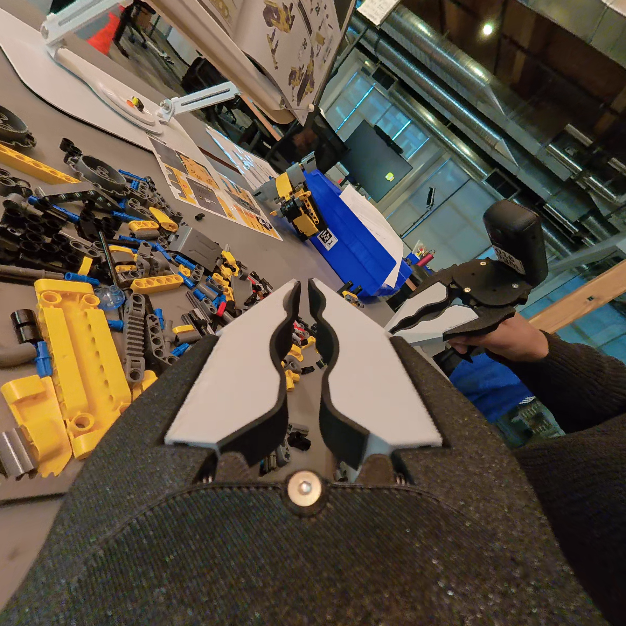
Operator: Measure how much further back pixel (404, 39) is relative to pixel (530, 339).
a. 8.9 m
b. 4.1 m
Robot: b
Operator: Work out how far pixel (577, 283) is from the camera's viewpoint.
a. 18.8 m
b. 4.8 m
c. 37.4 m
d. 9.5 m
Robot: b
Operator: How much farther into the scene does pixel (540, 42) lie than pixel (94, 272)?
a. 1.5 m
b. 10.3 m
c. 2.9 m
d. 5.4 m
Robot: c
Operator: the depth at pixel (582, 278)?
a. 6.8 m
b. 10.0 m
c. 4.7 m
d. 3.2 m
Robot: c
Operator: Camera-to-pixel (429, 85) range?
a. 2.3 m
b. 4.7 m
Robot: b
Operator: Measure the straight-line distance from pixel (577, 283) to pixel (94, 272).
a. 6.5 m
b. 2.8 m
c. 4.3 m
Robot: a
